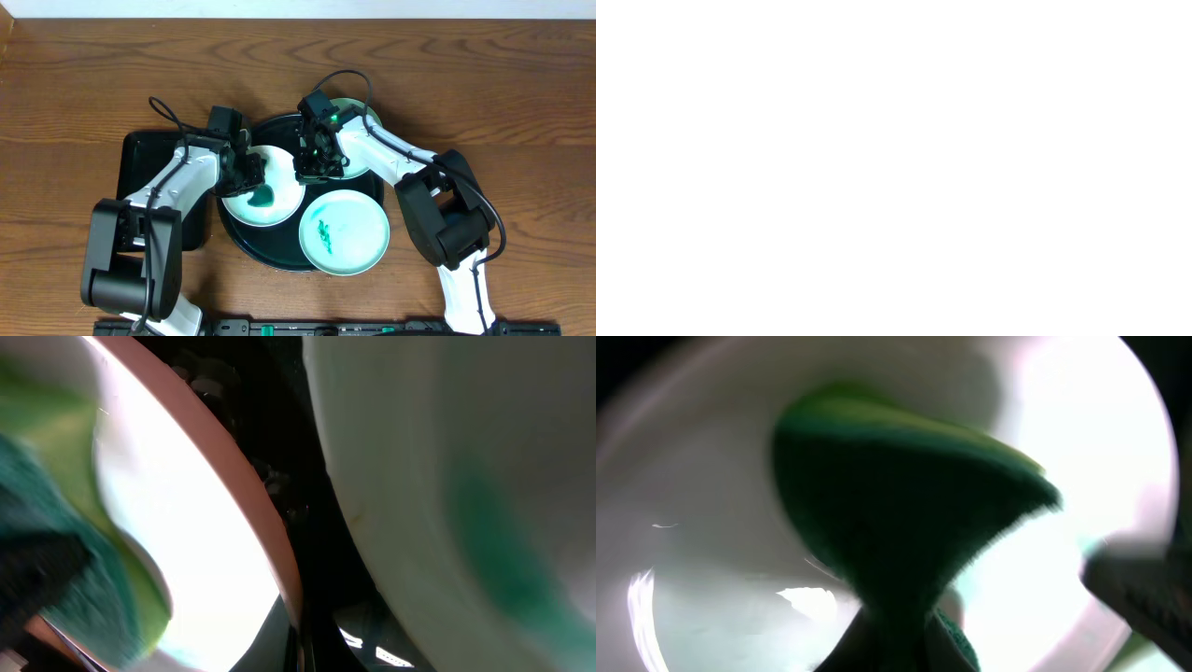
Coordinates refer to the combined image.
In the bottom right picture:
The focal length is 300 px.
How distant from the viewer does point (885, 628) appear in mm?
77

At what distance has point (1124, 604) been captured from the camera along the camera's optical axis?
0.12m

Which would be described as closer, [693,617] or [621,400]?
[621,400]

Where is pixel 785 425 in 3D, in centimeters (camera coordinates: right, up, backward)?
(-2.9, 2.1, -8.0)

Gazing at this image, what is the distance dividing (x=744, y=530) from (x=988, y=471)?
0.08 m

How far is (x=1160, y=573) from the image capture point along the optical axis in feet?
0.36

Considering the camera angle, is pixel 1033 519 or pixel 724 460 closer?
pixel 724 460

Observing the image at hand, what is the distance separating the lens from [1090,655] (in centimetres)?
14.7

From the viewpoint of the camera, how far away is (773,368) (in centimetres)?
7.4

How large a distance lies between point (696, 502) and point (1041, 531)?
0.12m

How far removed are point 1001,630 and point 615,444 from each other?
14.6 centimetres

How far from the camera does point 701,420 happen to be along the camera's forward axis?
0.245 feet

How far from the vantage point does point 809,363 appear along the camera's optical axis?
0.08m

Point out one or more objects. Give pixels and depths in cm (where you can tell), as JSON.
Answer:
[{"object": "white plate", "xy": [709, 570], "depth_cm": 9.0}, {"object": "sponge", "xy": [894, 513]}]

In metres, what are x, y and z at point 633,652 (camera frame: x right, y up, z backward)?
(-0.078, -0.044, -0.090)

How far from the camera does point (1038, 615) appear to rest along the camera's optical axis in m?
0.14

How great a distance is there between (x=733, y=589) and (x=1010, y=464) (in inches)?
3.91

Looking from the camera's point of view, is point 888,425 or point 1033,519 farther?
point 1033,519
